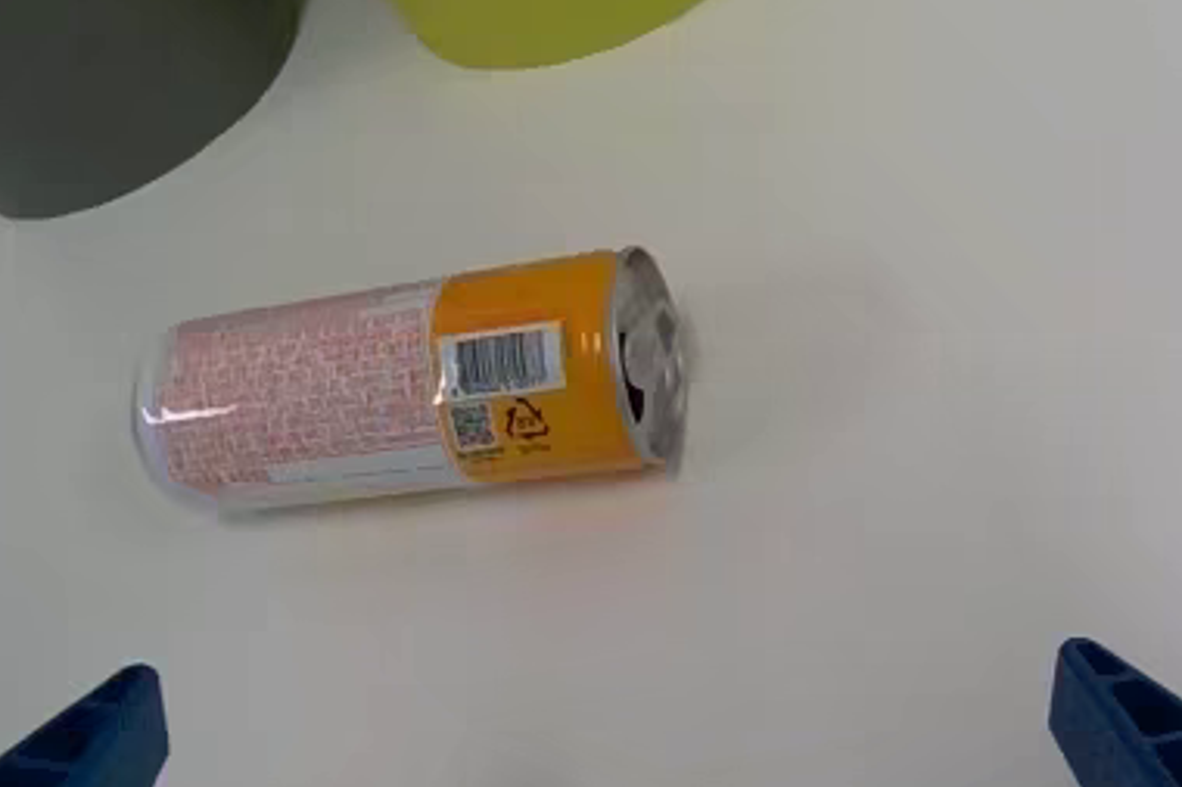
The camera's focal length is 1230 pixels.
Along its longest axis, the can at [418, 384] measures fourteen centimetres.
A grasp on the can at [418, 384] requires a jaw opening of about five centimetres.
